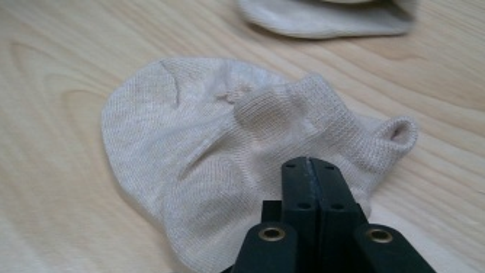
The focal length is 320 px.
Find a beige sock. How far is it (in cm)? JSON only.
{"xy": [298, 18], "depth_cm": 15.6}
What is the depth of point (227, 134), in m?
0.100
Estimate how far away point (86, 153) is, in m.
0.121
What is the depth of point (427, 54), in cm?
15.9
